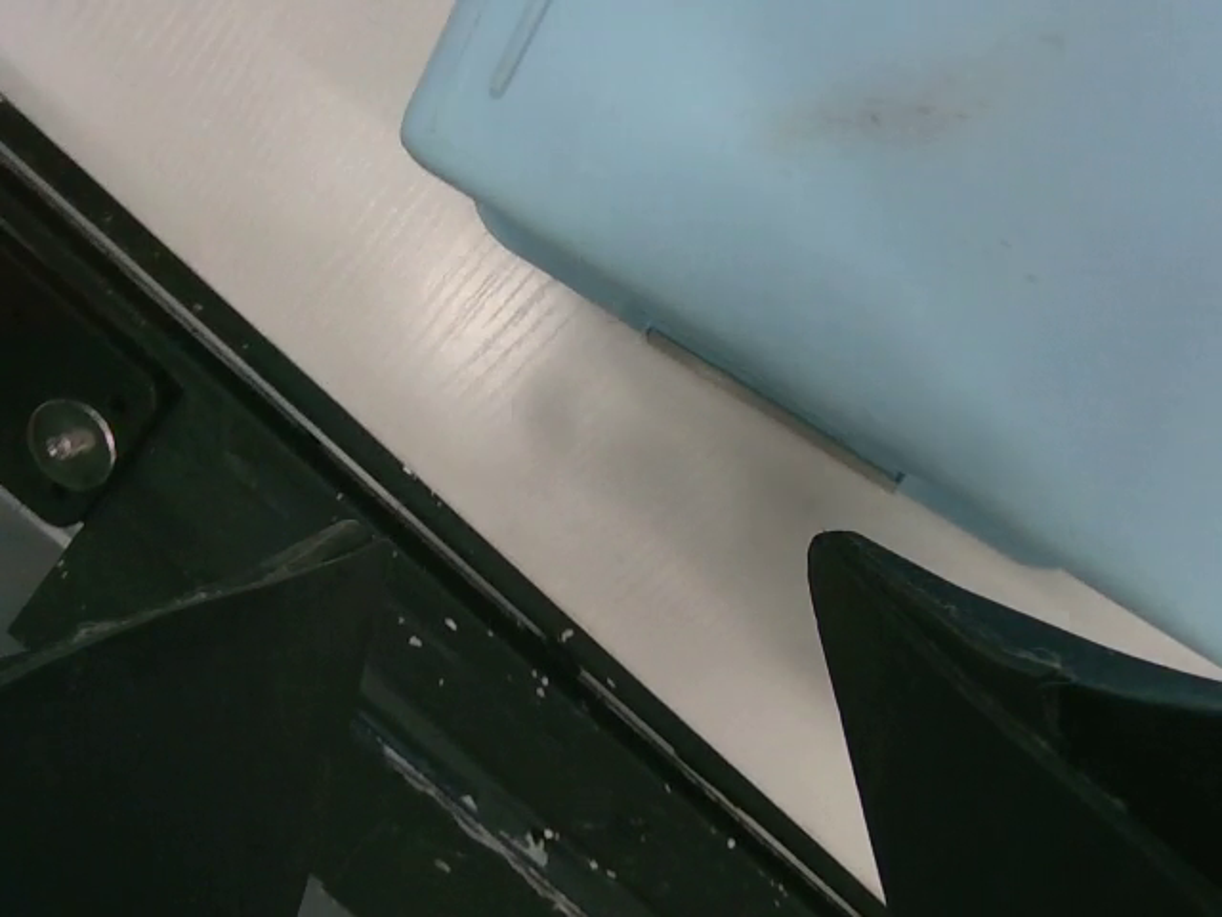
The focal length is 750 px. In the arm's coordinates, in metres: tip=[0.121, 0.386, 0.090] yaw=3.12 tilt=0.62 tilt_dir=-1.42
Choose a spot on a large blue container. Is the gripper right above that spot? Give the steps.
Large blue container: at (930, 218)
Spot straight below the gripper: (629, 450)
Gap right in the picture: about 0.056 m
Gap up in the picture: about 0.062 m
Picture right, in the arm's axes = (cos(yaw), sin(yaw)) = (cos(3.12), sin(3.12)) = (-1.000, 0.022)
Picture up, in the arm's axes = (-sin(yaw), cos(yaw)) = (-0.022, -1.000)
Move = gap right * picture right + gap up * picture up = 0.056 * (-1.000, 0.022) + 0.062 * (-0.022, -1.000) = (-0.057, -0.061) m
Goal = tip + move = (0.121, 0.386) + (-0.057, -0.061) = (0.064, 0.325) m
Distance to move = sqrt((-0.057)^2 + (-0.061)^2) = 0.083 m
Lined up (within 0.02 m)? 0.083 >= 0.02, so no
